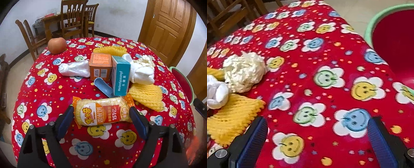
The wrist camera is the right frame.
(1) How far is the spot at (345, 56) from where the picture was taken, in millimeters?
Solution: The camera is 238 mm from the spot at (345, 56).
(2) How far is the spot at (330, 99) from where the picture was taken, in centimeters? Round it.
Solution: Close to 20 cm.
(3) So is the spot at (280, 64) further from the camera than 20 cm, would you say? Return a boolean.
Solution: true
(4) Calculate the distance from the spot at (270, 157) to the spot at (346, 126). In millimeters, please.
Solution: Around 91 mm.
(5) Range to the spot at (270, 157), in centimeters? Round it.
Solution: It's 18 cm away.
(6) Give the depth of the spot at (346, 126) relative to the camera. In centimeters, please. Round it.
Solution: Estimated at 17 cm.
